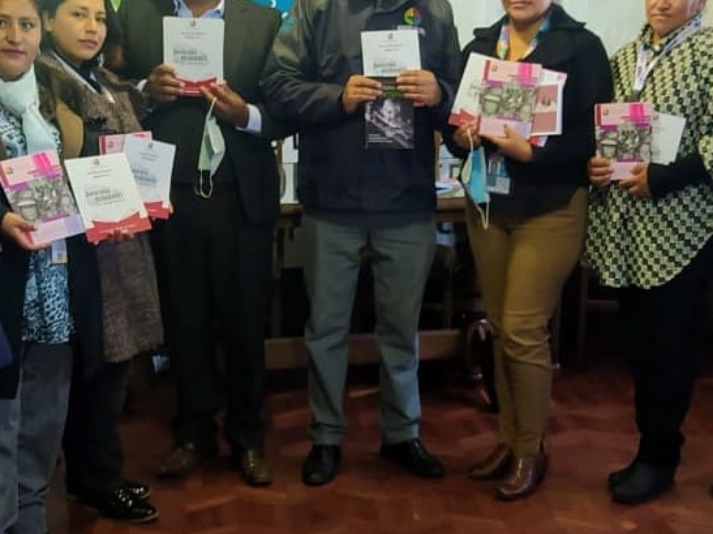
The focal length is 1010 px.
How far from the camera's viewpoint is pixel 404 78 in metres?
2.77

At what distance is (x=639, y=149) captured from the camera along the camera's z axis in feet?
8.92

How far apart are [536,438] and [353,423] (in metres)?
0.84

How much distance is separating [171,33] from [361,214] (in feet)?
2.39

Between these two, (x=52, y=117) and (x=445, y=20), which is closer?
(x=52, y=117)

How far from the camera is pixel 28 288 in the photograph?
2.30 metres

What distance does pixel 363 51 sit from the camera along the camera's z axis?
2794 millimetres

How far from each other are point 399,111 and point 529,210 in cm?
46

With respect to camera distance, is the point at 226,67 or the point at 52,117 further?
the point at 226,67

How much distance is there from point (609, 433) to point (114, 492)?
172 cm

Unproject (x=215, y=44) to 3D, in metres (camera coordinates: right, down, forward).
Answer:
(-0.38, -0.61, 2.77)

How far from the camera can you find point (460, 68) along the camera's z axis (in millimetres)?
2917

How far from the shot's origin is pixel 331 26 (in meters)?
2.88

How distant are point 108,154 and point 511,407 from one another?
55.9 inches

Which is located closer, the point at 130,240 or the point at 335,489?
the point at 130,240

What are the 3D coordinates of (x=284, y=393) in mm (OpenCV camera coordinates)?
(-282, 503, 3984)

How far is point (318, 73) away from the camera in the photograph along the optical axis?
2.92 metres

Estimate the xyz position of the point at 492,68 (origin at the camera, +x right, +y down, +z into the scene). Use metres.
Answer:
(0.36, -0.53, 2.70)

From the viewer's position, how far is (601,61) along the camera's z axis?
2774 mm

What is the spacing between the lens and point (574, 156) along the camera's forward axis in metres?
2.77

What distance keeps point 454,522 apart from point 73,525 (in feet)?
3.49
